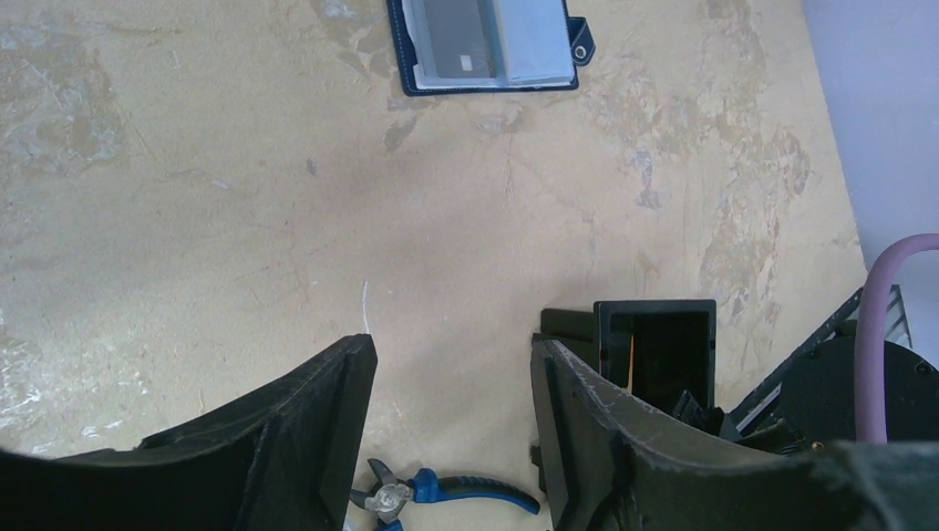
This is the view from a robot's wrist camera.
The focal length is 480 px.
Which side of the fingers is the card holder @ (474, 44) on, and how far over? Right by 0.6cm
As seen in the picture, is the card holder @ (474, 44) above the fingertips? Yes
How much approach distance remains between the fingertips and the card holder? About 27.5cm
